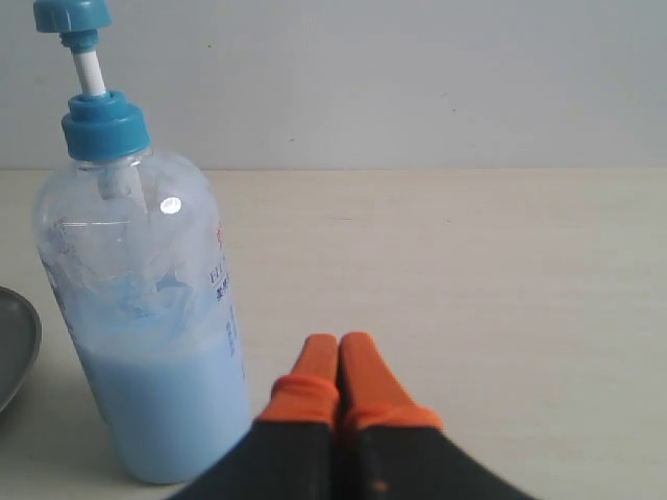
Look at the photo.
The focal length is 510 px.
**The point at (553, 273): how much farther than the point at (147, 379)? (in inches)**
8.5 inches

**Tell me the distance from the camera to the point at (203, 81). (in inches)**
26.1 inches

**The point at (327, 47) vs the point at (115, 368): is the first one nearer the camera?**
No

**What's the spatial distance between the point at (147, 379) and the point at (633, 86)? (in inches)**
24.5 inches

**Depth to the point at (553, 110), please. (in inches)**
25.1 inches

**Let me know the depth of the point at (633, 86). (in inches)**
24.2 inches

